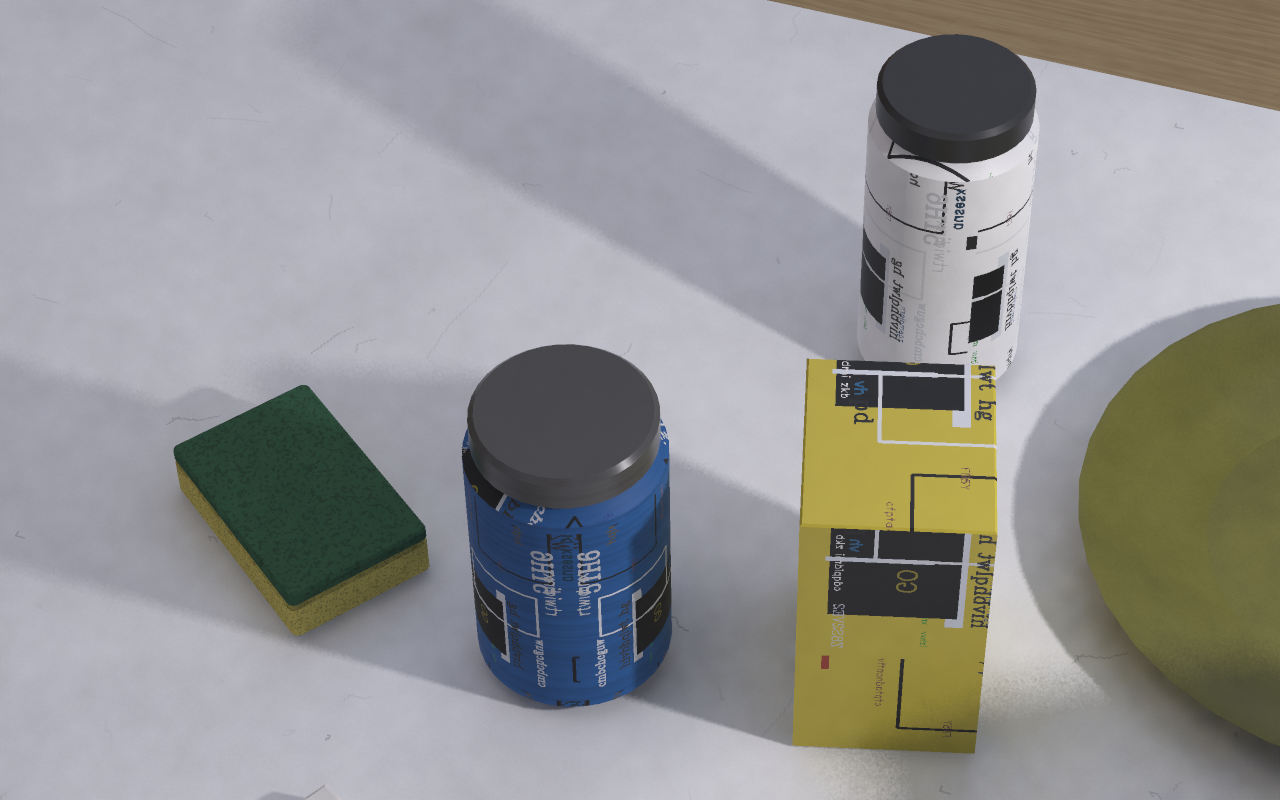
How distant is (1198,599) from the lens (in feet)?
3.797

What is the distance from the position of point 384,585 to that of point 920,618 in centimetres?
21.9

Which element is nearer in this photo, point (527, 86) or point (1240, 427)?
point (1240, 427)

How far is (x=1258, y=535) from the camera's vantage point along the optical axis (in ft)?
3.880

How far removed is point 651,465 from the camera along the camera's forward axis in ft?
3.498

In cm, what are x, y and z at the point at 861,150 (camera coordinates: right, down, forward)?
(9.5, -10.7, 133.6)

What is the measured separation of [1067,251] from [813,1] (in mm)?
1077

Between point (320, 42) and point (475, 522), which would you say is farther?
point (320, 42)

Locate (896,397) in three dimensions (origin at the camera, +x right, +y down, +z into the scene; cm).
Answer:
(8.8, -0.1, 107.2)

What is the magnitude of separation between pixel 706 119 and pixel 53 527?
34.1 centimetres

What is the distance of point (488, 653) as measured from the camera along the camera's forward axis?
3.729 ft

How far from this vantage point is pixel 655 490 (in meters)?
1.070

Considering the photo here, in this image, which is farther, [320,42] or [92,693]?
[320,42]

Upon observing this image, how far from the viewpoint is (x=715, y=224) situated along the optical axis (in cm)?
130.7

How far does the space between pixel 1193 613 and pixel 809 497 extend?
0.618 feet

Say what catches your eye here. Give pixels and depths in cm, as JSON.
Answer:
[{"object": "sponge", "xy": [301, 509], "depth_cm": 117.2}]

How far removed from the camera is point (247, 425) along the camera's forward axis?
47.31 inches

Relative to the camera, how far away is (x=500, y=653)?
112.6cm
